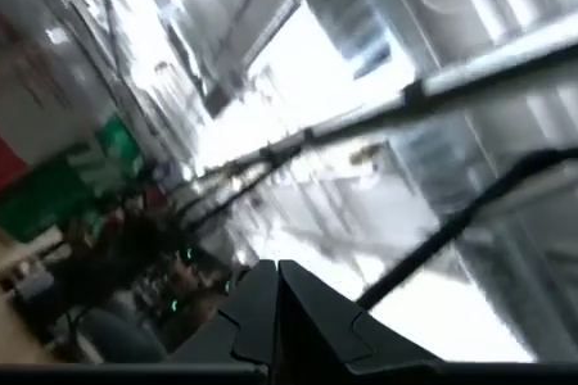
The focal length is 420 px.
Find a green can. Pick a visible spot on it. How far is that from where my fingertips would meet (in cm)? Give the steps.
Where the fingertips would meet: at (280, 280), depth ≈ 11.0 cm
Green can: at (49, 198), depth ≈ 29.9 cm
Forward = object depth − fingertip depth = 29.9 − 11.0 = 18.9 cm
Right of the fingertips ≈ -14.9 cm
Down from the fingertips ≈ -2.6 cm
Distance = √(forward² + right² + down²) = √(18.9² + (-14.9)² + (-2.6)²) = 24.2 cm
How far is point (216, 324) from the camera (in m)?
0.070
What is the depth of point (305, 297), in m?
0.082
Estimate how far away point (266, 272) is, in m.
0.096
